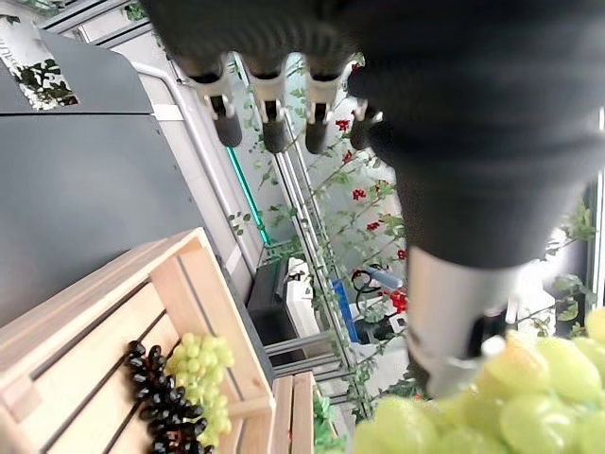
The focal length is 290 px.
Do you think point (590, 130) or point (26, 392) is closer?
point (590, 130)

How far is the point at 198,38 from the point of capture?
7.4cm

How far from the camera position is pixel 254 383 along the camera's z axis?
1.770 feet

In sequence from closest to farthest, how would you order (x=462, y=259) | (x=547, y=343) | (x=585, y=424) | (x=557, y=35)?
(x=557, y=35) → (x=462, y=259) → (x=585, y=424) → (x=547, y=343)

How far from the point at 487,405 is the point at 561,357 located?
3.1 cm

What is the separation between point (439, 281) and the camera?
2.75 inches

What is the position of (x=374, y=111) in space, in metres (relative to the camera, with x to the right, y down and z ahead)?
(0.030, -0.061, 0.137)

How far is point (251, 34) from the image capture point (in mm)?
70

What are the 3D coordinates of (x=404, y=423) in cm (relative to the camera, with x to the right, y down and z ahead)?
(3.6, 6.9, 11.4)

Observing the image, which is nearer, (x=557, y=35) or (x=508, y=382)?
(x=557, y=35)

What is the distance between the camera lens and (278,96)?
0.525ft

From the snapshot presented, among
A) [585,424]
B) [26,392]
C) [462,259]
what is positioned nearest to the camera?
[462,259]

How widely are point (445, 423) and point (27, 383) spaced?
292 mm

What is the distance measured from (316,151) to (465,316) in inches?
5.79

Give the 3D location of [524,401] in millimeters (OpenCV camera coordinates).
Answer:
(72, 52, 99)

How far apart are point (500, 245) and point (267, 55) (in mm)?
73

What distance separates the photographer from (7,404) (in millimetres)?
206

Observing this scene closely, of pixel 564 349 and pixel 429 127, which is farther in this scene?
pixel 564 349

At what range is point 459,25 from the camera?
44 mm

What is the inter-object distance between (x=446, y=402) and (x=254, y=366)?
470 mm

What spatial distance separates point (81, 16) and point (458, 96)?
41.68 inches

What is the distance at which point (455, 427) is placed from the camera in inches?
4.23

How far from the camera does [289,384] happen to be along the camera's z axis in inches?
26.00
